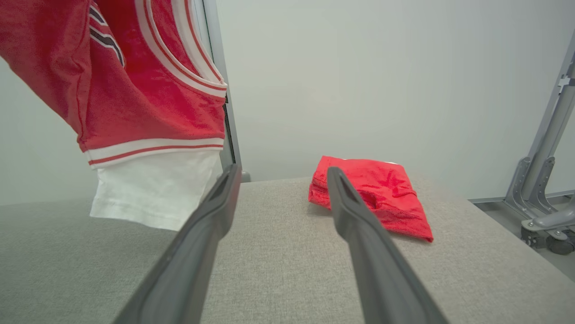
the folded red cloth located at (378, 193) camera range	28.1 centimetres
depth at the spot at (360, 96)	63.6 centimetres
estimated depth of the table located at (278, 270)	23.5 centimetres
the spot at (103, 275) range from camera	24.1 centimetres
est. distance the folded red cloth located at (378, 193) to the spot at (231, 186)	23.8 centimetres
